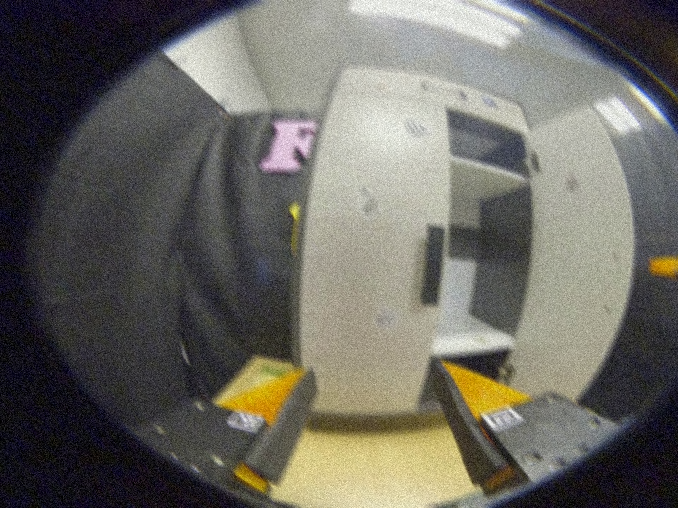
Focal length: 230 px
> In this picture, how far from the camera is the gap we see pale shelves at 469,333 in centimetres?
52.5 cm.
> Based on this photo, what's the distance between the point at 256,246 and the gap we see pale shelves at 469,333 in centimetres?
Roughly 96.1 cm.
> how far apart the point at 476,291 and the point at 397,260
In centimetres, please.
Close to 49.6 cm.
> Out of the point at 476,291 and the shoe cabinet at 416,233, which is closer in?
Pretty sure it's the shoe cabinet at 416,233.
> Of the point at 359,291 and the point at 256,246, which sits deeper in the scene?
The point at 256,246 lies farther out.
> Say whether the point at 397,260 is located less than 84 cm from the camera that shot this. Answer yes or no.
yes
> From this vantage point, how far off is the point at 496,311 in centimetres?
I'd estimate 55.7 cm.
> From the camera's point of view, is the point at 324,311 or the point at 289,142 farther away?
The point at 289,142.
